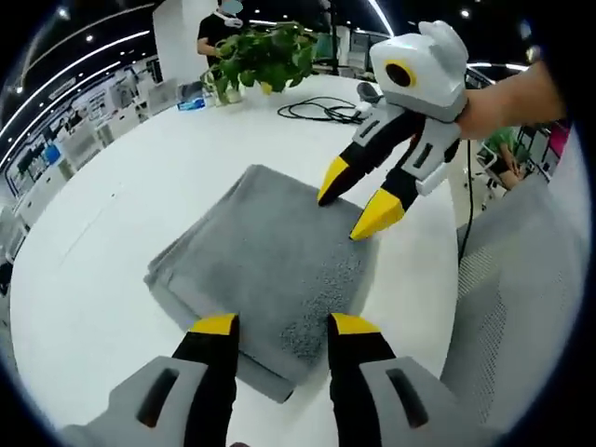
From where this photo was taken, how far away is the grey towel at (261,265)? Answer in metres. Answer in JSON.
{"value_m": 0.154}
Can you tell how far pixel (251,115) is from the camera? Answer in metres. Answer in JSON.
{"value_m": 0.495}
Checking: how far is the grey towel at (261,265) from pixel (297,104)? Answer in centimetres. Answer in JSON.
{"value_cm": 58.4}
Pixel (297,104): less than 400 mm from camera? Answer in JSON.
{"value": false}
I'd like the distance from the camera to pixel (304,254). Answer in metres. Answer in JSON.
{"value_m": 0.161}
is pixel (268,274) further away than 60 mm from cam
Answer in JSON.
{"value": true}
